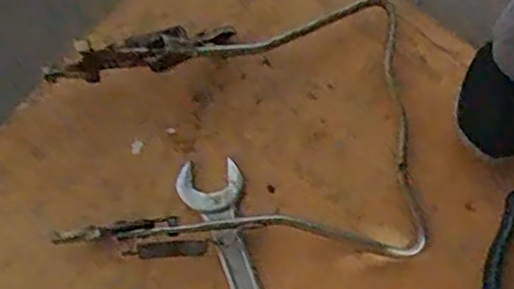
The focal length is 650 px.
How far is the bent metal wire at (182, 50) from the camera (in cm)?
59.6
